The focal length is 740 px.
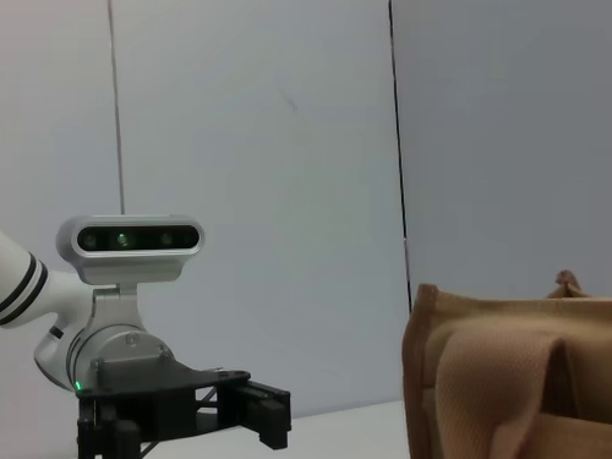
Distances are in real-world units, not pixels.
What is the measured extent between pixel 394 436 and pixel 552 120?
0.410 metres

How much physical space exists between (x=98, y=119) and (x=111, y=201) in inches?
3.92

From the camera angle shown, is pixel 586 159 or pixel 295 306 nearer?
pixel 586 159

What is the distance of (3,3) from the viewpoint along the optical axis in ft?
2.725

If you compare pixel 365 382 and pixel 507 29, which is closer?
pixel 507 29

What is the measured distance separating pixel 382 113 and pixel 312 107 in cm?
11.1

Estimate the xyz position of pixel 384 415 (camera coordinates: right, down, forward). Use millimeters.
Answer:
(104, 245, 994)

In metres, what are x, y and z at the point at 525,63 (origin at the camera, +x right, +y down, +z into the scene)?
(0.247, -0.188, 0.843)

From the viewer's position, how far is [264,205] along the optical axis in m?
0.977

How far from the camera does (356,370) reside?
1.044 metres

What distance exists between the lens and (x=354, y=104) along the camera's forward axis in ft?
3.386

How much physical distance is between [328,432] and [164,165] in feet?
1.273

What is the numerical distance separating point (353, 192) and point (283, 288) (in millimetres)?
167

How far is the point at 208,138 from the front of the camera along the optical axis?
3.084 ft

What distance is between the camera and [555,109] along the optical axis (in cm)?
81.2

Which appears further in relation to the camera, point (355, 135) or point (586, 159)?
point (355, 135)

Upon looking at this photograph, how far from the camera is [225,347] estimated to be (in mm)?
957

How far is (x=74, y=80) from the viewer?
0.866 meters

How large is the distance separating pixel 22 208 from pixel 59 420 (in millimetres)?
248

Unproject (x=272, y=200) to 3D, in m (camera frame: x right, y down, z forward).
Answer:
(-0.045, -0.039, 0.981)

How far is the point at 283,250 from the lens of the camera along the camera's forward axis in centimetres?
99.0
